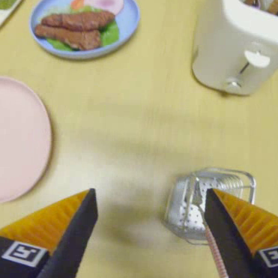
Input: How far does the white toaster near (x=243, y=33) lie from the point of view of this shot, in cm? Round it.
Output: Roughly 25 centimetres from the viewpoint.
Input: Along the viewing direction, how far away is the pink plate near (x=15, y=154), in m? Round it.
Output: Estimated at 0.33 metres.
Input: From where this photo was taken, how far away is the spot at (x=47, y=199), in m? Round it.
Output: The camera is 0.32 metres from the spot at (x=47, y=199).
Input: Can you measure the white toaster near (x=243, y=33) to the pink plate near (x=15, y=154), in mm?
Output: Best guess: 366 millimetres.
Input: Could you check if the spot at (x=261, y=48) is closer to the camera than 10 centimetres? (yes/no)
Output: No
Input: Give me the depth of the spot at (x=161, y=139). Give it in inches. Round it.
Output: Close to 14 inches.
